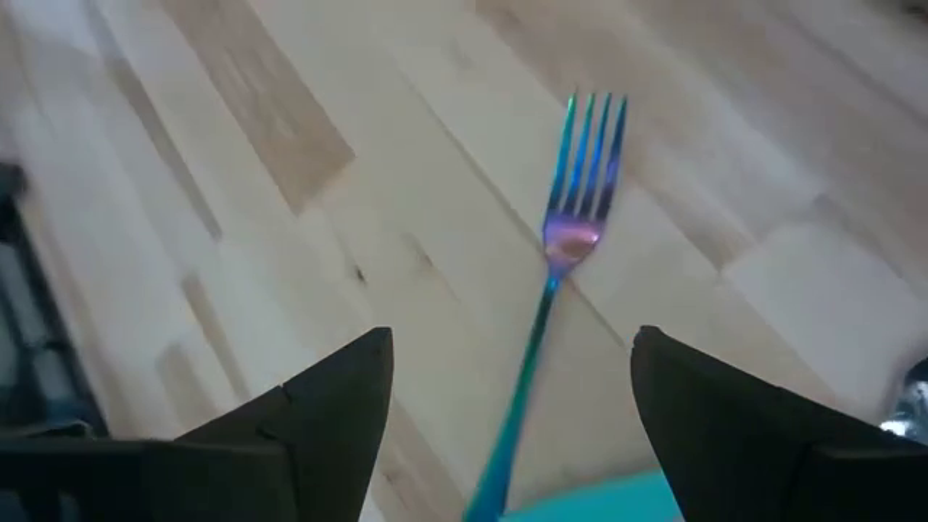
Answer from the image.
> Where does the fork at 576,218 sit laterally compared with the fingertips in millimetres? Count right as positive.
33
> Find the depth of the fork at 576,218. Use millimetres.
192
